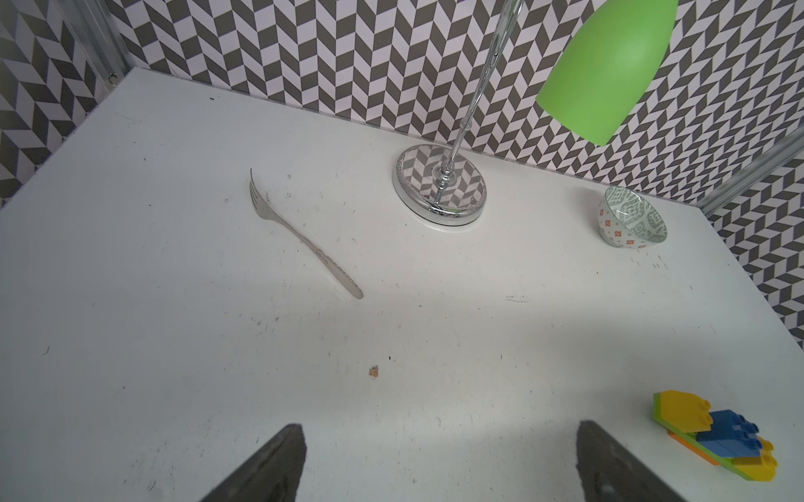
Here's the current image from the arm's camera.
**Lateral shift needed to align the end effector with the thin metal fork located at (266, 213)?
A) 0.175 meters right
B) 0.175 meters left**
B

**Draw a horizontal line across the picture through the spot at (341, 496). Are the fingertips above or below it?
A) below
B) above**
B

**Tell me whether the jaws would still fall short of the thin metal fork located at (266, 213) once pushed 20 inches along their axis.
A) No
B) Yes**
A

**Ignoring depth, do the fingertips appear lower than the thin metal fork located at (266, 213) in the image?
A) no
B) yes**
B

